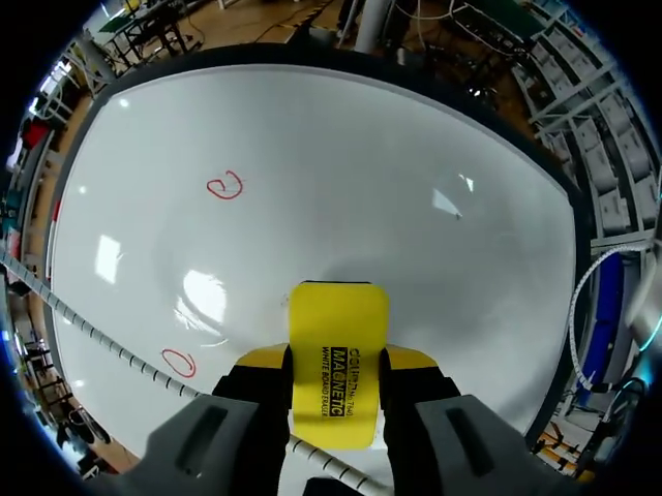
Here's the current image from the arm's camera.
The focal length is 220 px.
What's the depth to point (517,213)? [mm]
Approximately 184 mm.

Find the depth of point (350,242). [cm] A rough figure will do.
It's 16 cm away.

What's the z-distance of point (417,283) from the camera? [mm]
Maybe 164 mm.

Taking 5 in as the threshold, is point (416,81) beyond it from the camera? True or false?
True.

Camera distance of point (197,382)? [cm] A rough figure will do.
Point (197,382) sits about 14 cm away.

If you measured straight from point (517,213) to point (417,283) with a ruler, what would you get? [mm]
Just about 162 mm.

